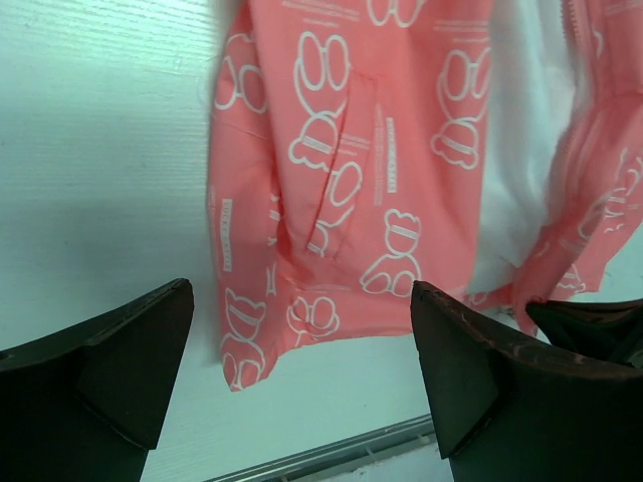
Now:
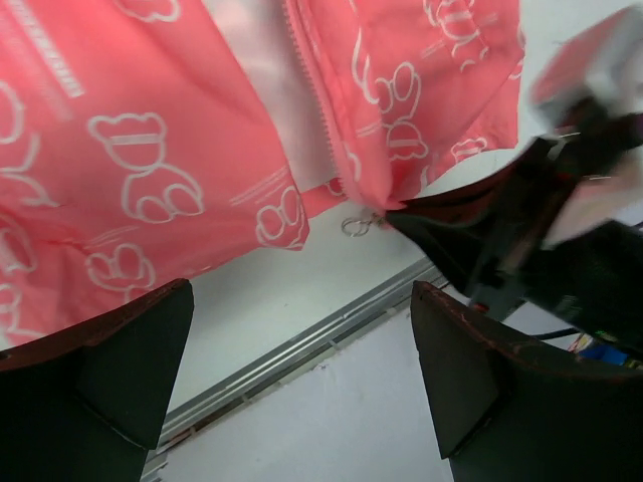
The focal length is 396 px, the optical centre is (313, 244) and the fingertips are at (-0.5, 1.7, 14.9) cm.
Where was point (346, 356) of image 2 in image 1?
[381, 469]
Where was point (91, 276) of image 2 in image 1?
[287, 313]
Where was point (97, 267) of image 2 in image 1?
[296, 307]
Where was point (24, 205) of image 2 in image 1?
[307, 248]
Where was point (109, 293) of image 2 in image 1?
[290, 331]
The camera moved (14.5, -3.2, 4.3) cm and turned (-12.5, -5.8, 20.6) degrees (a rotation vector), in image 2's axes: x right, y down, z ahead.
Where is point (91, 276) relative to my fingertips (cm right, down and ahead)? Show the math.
In image 1: (287, 313)
Lens distortion: small
Without the rotation = (287, 313) rotated by (12.5, 5.8, -20.6) degrees = (337, 225)
Shift in x = 337 − 91 = 246 px
Pixels from centre = 337 − 313 = 24 px
Depth = (focal length × move right − pixels from centre × move ahead) / shift = (396 × 14.5 − 24 × 4.3) / 246 = (5742 − 103.2) / 246 = 5638.8 / 246 = 22.9 cm
Right of the camera ≈ -13.0 cm
Down from the camera ≈ 1.9 cm
Offset = (right, down, depth) − fingertips = (-13.0, 1.9, 22.9) − (-0.5, 1.7, 14.9) = (-12.5, 0.2, 8.0) cm
If I closed now, would that point be between the fingertips? no
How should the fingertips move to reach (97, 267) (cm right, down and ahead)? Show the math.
In image 1: (296, 307)
Lens distortion: small
Without the rotation = (296, 307) rotated by (12.5, 5.8, -20.6) degrees = (343, 217)
Shift in x = 343 − 97 = 246 px
Pixels from centre = 343 − 313 = 30 px
Depth = (focal length × move right − pixels from centre × move ahead) / shift = (396 × 14.5 − 30 × 4.3) / 246 = (5742 − 129) / 246 = 5613 / 246 = 22.8 cm
Right of the camera ≈ -12.6 cm
Down from the camera ≈ 1.3 cm
Offset = (right, down, depth) − fingertips = (-12.6, 1.3, 22.8) − (-0.5, 1.7, 14.9) = (-12.1, -0.4, 7.9) cm
If I closed now, would that point be between the fingertips? no
